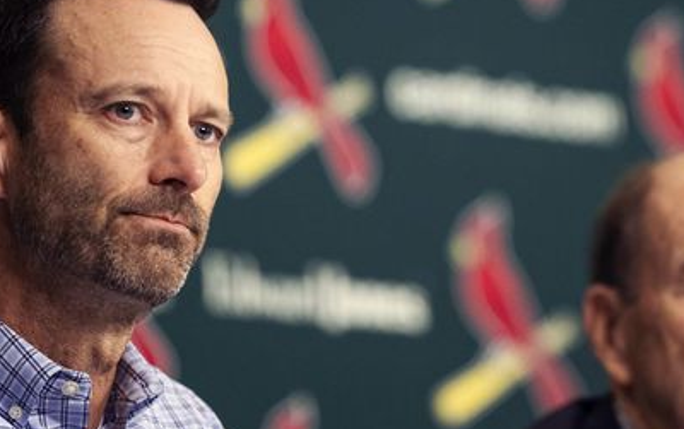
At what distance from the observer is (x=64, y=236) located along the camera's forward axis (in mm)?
4933

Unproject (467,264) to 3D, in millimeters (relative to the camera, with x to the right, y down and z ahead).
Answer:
(261, 103, 8578)

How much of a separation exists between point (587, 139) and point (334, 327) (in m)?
0.98

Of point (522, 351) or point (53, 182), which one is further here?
point (522, 351)

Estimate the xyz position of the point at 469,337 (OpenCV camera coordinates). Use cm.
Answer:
(26, 26, 856)

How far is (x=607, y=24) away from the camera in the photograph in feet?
29.8

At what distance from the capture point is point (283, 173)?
8.17 metres

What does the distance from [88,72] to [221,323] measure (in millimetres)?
3023

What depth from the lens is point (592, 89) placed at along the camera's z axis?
29.5ft

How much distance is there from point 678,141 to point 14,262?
4302mm

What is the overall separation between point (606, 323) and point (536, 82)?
5.77 ft

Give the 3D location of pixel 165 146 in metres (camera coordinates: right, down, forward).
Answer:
(-0.21, -0.08, 4.94)

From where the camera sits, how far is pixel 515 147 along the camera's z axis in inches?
345

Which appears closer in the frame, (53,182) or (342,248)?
(53,182)

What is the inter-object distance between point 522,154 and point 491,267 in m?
0.28

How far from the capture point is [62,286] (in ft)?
16.3

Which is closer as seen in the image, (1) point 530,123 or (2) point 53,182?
(2) point 53,182

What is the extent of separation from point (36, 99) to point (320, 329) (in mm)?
3216

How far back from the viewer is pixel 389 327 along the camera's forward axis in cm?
836

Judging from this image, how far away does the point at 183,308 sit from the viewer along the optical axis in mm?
7896

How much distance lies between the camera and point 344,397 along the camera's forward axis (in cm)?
825
